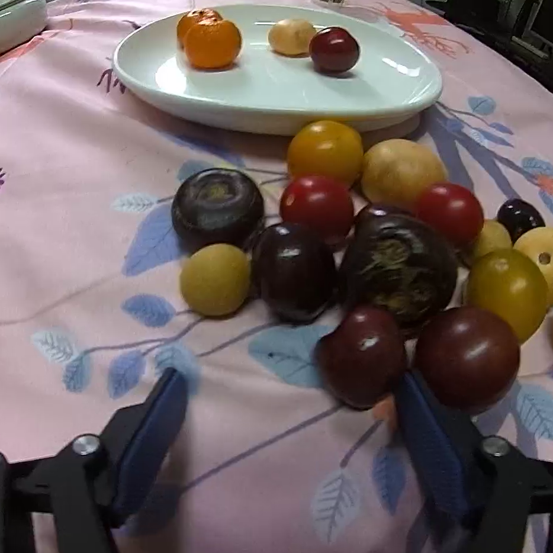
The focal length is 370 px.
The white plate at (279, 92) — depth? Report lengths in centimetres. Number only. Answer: 23.6
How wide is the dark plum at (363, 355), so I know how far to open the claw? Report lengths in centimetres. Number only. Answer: 3.0
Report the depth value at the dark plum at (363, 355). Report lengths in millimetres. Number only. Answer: 106
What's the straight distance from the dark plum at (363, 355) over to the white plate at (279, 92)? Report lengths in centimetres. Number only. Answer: 20.5
